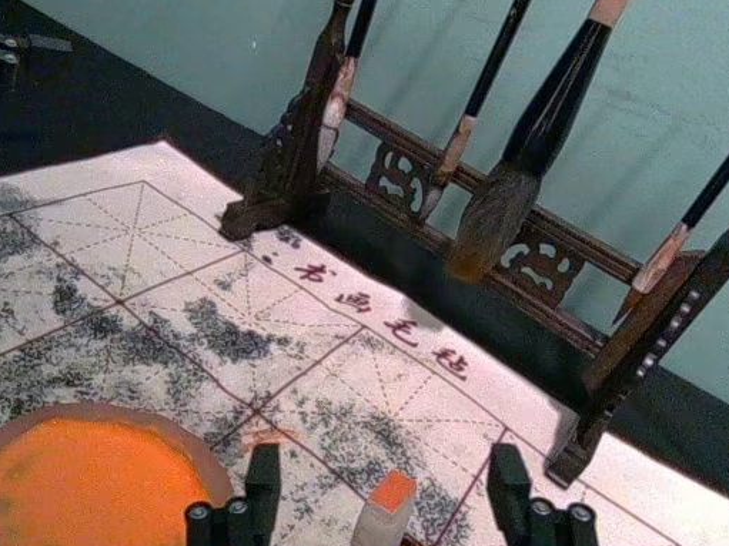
Please estimate how far the spot at pixel column 451, row 351 lies from the spot at pixel column 437, row 446. Answer in cm. Number only.
=> 8
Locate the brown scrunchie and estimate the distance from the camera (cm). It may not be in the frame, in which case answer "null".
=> null
Checking: how far is the spot at pixel column 60, row 375 from my camera right now? Answer in cm. Number only.
=> 25
